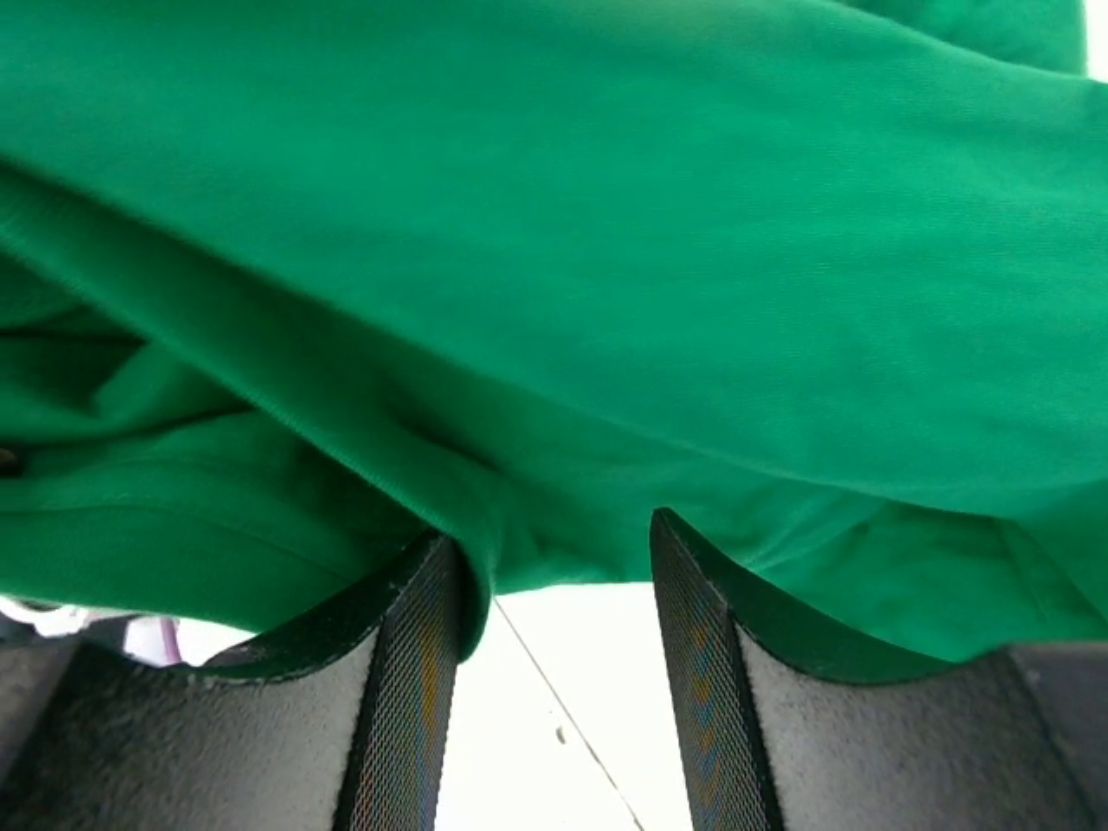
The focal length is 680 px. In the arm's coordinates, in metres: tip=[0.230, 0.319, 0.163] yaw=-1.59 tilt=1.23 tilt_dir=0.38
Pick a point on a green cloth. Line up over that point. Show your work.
Green cloth: at (528, 272)
Going straight down, the gripper lands at: (561, 507)
Offset right in the picture ≈ 0.022 m, after correcting for the viewing angle (in raw pixels, the point is left of the landing spot)
Offset up in the picture ≈ 0.039 m
Picture right, in the arm's axes = (cos(yaw), sin(yaw)) = (cos(-1.59), sin(-1.59)) = (-0.019, -1.000)
Picture up, in the arm's axes = (-sin(yaw), cos(yaw)) = (1.000, -0.019)
Move = offset right · picture right + offset up · picture up = 0.022 · (-0.019, -1.000) + 0.039 · (1.000, -0.019) = (0.039, -0.023) m
Goal = tip + move = (0.230, 0.319) + (0.039, -0.023) = (0.269, 0.296) m
Length of the move = √(0.039² + (-0.023)²) = 0.045 m
Lined up already (within 0.02 m)? 0.045 ≥ 0.02, so no
